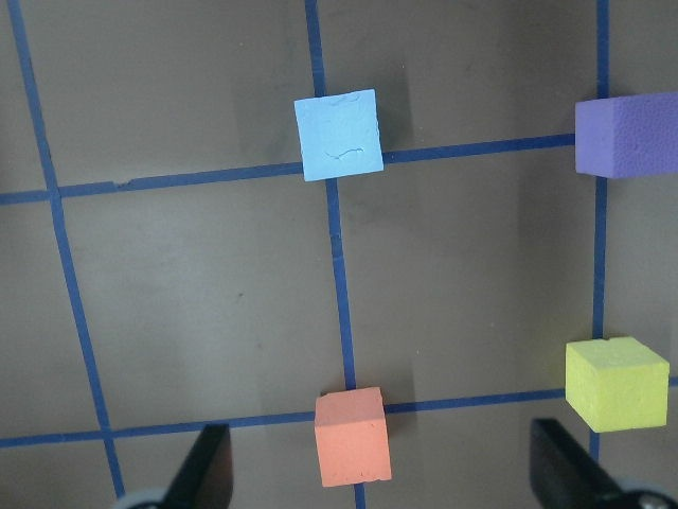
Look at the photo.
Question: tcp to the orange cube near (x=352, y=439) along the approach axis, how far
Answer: Around 0.249m forward.

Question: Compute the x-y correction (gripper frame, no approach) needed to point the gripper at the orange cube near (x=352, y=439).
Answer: You'd move 0.003m left and 0.129m down.

